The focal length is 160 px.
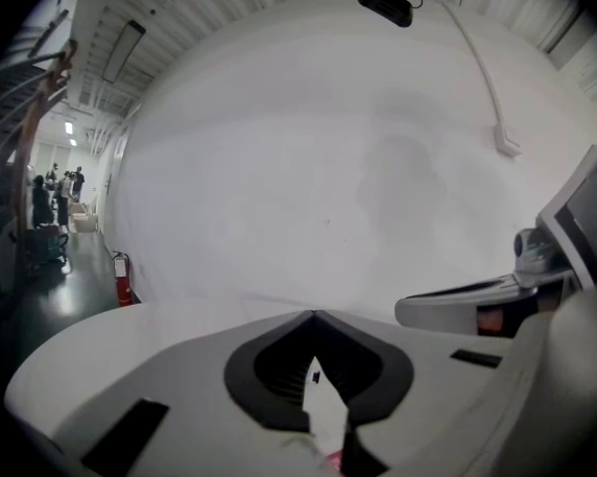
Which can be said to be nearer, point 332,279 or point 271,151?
point 332,279

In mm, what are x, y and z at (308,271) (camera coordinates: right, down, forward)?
(27, 90, 416)

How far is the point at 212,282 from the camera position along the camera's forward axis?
530mm

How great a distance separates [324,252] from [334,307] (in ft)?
0.493

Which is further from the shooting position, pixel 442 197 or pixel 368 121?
pixel 368 121

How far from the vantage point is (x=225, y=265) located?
50.8cm

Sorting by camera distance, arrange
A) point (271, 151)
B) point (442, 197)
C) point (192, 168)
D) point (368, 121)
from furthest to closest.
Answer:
point (192, 168)
point (271, 151)
point (368, 121)
point (442, 197)

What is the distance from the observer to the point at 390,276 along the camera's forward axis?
0.349 metres

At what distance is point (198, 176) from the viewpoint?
0.557 meters

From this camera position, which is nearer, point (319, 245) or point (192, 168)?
point (319, 245)

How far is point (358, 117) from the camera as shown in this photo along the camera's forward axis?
358mm

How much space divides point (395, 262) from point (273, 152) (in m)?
0.463

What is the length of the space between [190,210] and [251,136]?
0.380m

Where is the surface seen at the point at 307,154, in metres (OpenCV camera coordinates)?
(0.024, -0.238, 0.412)

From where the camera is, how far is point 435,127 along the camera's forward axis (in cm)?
28.5

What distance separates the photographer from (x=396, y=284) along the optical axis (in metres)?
0.344

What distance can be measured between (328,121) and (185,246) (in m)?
0.703

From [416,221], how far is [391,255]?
0.105 m

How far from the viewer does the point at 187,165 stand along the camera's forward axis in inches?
23.14

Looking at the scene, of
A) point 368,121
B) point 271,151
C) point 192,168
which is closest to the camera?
point 368,121

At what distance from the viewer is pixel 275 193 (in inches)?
17.61

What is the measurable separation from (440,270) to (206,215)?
0.761m

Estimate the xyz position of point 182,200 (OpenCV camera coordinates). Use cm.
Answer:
(-51.1, -16.3, 59.2)
